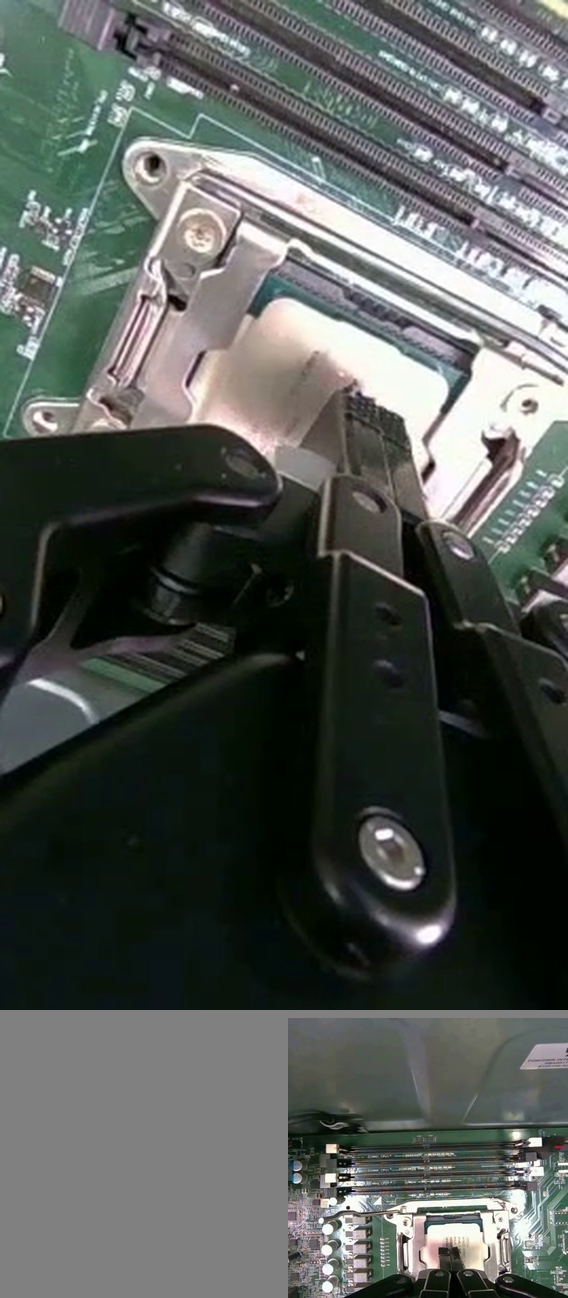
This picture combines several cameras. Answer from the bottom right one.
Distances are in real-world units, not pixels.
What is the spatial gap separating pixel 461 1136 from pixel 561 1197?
9.0 centimetres

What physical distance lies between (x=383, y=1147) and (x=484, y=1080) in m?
0.107

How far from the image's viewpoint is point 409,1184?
0.175 m

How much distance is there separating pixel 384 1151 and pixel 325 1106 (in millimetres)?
58

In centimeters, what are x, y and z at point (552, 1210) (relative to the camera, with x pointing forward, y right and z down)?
(17.1, 9.6, 4.0)

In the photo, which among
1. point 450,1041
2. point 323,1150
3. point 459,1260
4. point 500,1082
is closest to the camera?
point 450,1041

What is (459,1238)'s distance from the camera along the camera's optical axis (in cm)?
16.4

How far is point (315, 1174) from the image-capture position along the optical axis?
0.589 feet

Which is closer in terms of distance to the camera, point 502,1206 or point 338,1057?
point 338,1057

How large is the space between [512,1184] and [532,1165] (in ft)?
0.072

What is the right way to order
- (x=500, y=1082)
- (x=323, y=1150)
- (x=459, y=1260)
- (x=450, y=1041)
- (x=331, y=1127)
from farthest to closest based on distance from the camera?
1. (x=323, y=1150)
2. (x=331, y=1127)
3. (x=459, y=1260)
4. (x=500, y=1082)
5. (x=450, y=1041)

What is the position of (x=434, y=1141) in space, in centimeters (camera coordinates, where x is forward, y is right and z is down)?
(17.7, 0.5, -1.2)

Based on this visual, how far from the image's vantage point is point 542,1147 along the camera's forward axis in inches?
6.14

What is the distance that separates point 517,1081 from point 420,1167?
10.1 centimetres

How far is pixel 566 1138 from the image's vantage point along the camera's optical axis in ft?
0.507

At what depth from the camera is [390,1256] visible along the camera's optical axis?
17.3 centimetres

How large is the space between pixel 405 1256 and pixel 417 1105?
0.109m

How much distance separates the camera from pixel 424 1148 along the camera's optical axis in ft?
0.579

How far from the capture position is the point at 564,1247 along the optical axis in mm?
169

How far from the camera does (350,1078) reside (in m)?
0.091

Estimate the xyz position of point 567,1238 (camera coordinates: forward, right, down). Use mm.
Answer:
(169, 107, 61)

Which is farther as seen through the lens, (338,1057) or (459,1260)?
(459,1260)

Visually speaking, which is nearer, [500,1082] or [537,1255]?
[500,1082]
